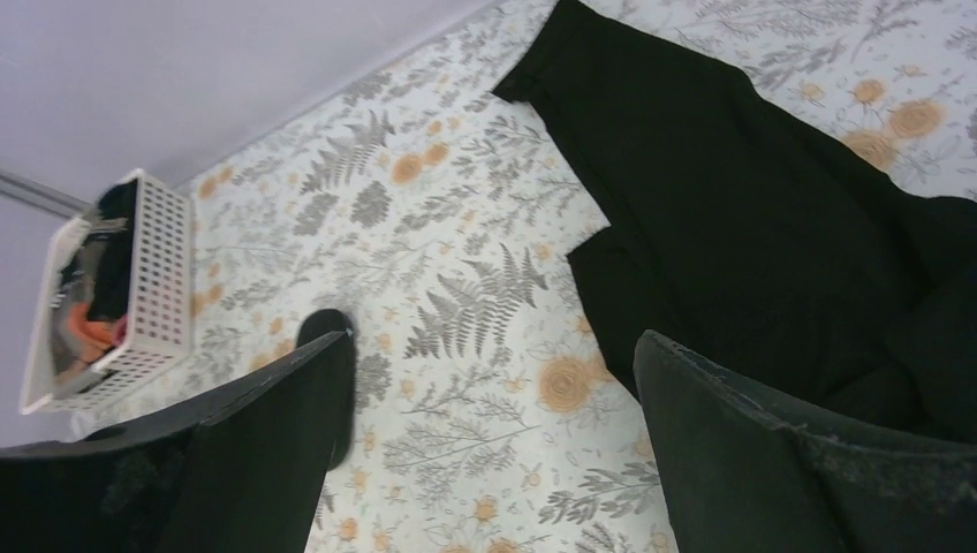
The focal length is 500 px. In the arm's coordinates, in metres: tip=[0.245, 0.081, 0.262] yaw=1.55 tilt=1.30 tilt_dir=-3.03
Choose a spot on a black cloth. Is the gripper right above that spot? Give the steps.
Black cloth: at (767, 254)
Going straight down, the gripper lands at: (651, 430)
Error right in the picture ≈ 0.098 m
Error up in the picture ≈ 0.105 m
Picture right, in the arm's axes = (cos(yaw), sin(yaw)) = (cos(1.55), sin(1.55)) = (0.021, 1.000)
Picture up, in the arm's axes = (-sin(yaw), cos(yaw)) = (-1.000, 0.021)
Move = error right * picture right + error up * picture up = 0.098 * (0.021, 1.000) + 0.105 * (-1.000, 0.021) = (-0.103, 0.100) m
New position = tip + move = (0.245, 0.081) + (-0.103, 0.100) = (0.142, 0.181) m
Length of the move = sqrt((-0.103)^2 + 0.100^2) = 0.144 m
Lined up (within 0.02 m)? 0.144 >= 0.02, so no
